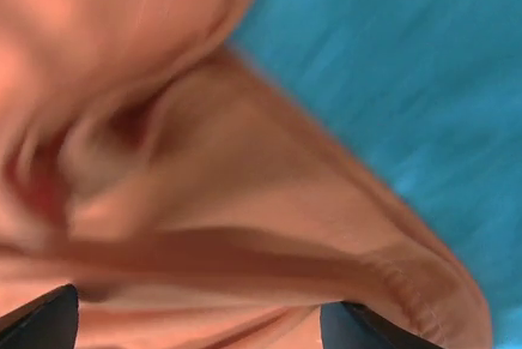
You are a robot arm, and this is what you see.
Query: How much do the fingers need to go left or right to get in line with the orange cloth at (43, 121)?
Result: 0.04 metres to the left.
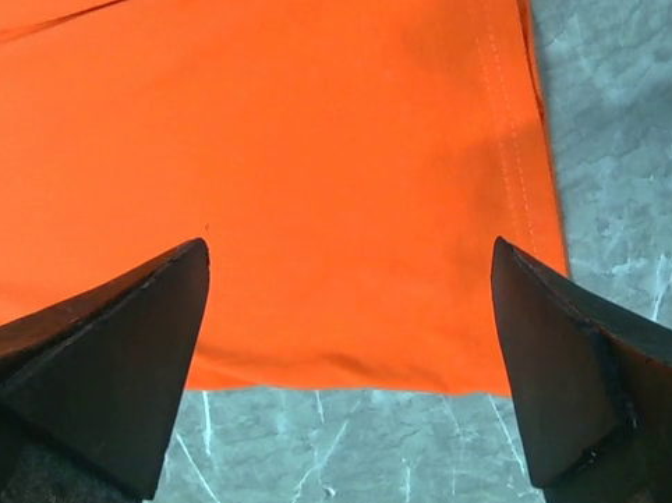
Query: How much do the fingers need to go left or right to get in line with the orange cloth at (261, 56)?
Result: 0.04 metres to the left.
